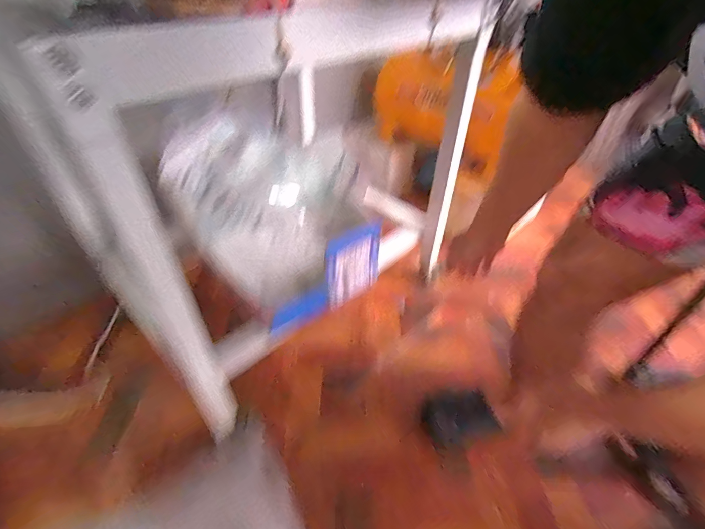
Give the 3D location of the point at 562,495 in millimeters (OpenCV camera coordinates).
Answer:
(417, 459, 714)

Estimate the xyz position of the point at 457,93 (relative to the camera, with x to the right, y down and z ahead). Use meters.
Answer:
(0.226, -0.369, 0.774)

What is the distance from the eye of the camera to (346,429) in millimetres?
824

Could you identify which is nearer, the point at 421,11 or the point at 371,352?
the point at 421,11

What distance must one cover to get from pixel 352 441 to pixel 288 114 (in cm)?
92.5

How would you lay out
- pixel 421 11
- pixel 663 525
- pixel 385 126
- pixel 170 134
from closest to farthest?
pixel 421 11 → pixel 663 525 → pixel 170 134 → pixel 385 126

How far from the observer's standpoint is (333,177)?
93.6 cm

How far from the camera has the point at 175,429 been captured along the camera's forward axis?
2.581 ft

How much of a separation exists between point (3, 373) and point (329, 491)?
0.876 metres

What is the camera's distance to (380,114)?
1331mm

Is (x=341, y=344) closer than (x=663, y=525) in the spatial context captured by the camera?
No

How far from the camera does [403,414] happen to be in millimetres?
853

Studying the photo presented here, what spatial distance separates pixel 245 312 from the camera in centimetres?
105.7

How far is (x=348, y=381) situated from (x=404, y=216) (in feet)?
1.622

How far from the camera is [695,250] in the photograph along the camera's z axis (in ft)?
1.389

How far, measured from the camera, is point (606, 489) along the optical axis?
2.289 feet

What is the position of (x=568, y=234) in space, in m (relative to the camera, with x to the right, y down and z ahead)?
(0.317, -0.044, 0.526)

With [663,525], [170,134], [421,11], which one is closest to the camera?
[421,11]

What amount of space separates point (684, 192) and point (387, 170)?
105.0 cm

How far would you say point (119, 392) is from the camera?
0.854 meters

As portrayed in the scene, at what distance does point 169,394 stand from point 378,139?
1067 mm

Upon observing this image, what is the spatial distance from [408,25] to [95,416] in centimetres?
101.8

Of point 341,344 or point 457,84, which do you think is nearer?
point 457,84
